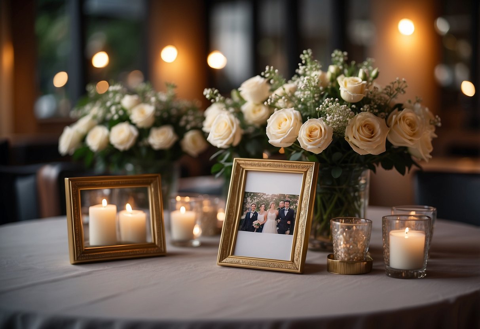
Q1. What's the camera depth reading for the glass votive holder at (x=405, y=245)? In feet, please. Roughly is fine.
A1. 4

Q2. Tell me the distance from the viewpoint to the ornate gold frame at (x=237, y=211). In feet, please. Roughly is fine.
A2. 4

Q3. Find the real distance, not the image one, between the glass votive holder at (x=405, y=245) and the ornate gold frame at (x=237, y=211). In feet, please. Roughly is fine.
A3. 1

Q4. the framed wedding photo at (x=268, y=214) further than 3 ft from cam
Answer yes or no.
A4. Yes.

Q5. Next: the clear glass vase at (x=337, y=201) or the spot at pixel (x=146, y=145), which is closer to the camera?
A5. clear glass vase at (x=337, y=201)

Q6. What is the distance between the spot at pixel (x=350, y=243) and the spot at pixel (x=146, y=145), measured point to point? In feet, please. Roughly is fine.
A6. 2

